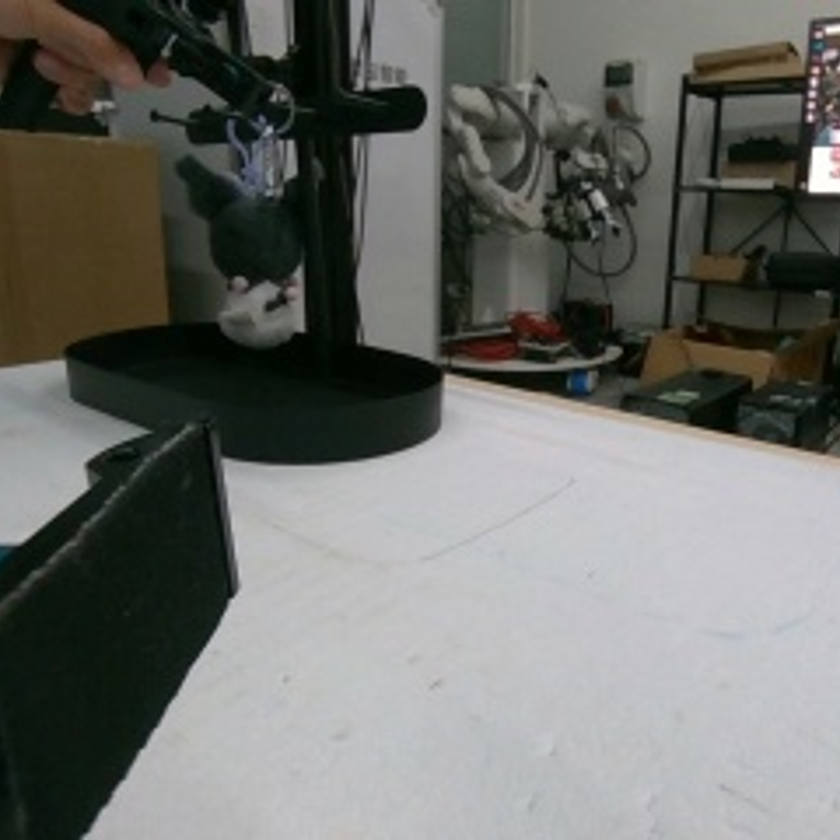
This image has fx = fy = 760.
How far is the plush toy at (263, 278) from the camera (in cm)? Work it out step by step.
Real span ≈ 10.9 cm
Opposite edges: (236, 181), (281, 340)
Span in the image = √((281 - 236)² + (340 - 181)²) = 165 px
Depth = focal length × real span / span in the image = 760 × 10.9 / 165 = 50.2 cm
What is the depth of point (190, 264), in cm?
226.6
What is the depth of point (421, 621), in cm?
25.8
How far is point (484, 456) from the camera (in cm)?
42.0
